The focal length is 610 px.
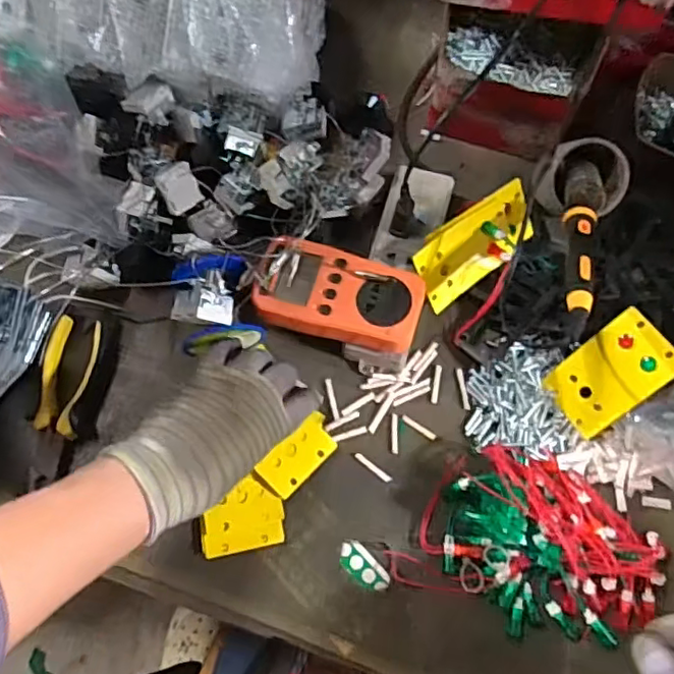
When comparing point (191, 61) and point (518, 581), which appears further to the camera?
point (191, 61)

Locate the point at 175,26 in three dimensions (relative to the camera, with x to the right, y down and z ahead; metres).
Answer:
(-0.128, -0.246, 0.486)

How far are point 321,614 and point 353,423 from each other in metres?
0.145

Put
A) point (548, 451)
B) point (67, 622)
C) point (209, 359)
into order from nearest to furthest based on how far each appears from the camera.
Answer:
point (209, 359) → point (548, 451) → point (67, 622)

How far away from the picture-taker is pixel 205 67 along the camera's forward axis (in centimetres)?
50.5

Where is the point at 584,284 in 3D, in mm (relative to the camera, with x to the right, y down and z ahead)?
(173, -37, 429)

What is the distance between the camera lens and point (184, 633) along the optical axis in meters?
1.079

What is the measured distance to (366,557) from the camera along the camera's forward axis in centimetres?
46.7

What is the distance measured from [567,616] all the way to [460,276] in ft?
0.901

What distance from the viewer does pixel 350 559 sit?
466 millimetres

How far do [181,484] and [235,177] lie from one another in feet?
0.877

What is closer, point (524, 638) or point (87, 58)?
point (524, 638)

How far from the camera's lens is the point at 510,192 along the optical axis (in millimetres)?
514

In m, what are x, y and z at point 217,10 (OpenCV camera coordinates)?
(-0.093, -0.254, 0.477)

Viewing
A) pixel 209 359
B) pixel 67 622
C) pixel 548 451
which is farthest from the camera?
pixel 67 622

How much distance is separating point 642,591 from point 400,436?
0.208 meters

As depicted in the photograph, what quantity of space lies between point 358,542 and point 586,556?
0.545ft

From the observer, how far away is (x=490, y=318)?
20.54 inches

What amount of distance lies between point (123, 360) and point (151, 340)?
2.8cm

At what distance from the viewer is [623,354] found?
47.1 cm

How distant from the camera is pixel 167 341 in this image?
20.60 inches

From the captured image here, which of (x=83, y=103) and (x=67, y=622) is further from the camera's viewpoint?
(x=67, y=622)

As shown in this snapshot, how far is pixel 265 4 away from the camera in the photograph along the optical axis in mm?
479
